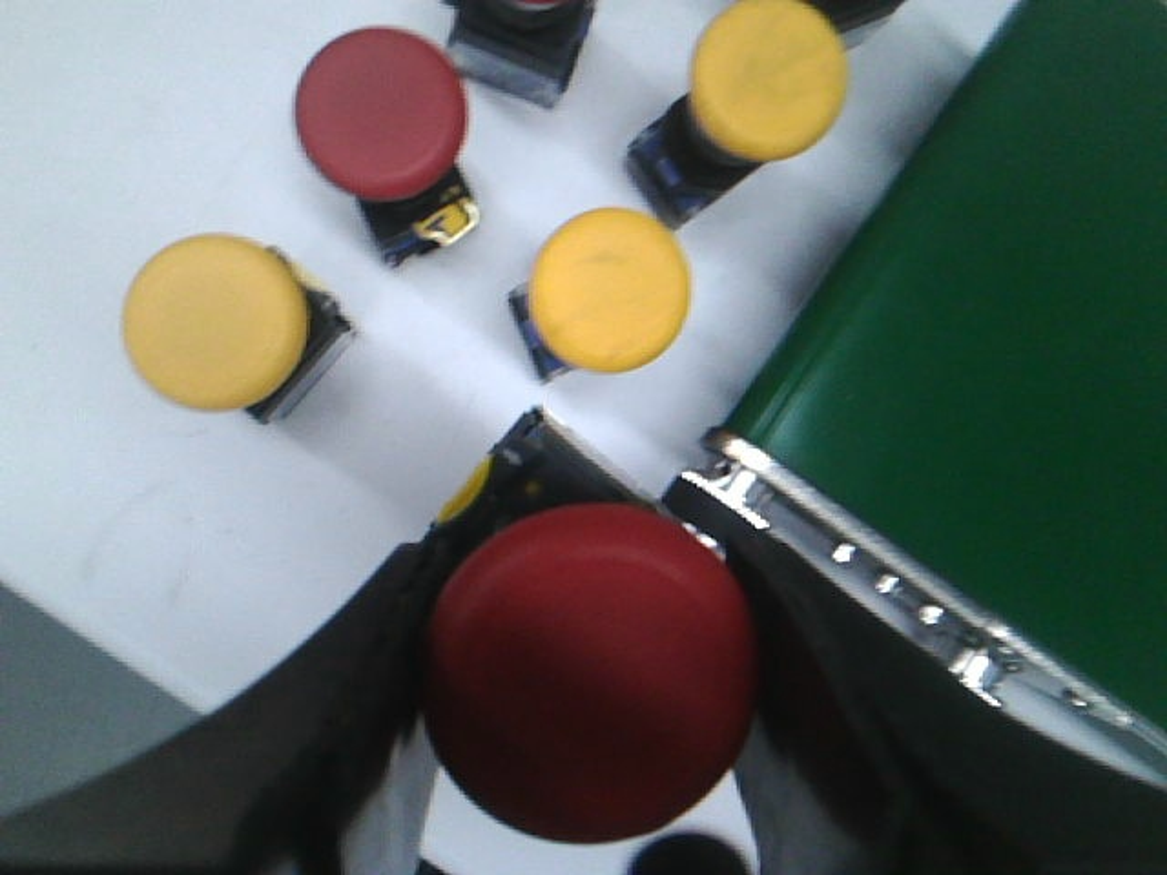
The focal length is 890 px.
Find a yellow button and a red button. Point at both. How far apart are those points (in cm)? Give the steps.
Yellow button: pixel (216, 308), depth ≈ 19.5 cm
Red button: pixel (378, 95), depth ≈ 19.9 cm
Difference in the image plane ≈ 5.9 cm
Depth difference = 19.9 − 19.5 = 0.4 cm
Distance = √(difference in the image plane² + depth difference²) = √(5.9² + 0.4²) = 5.9 cm
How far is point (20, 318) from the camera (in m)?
0.260
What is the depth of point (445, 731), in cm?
9.9
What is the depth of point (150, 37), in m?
0.265
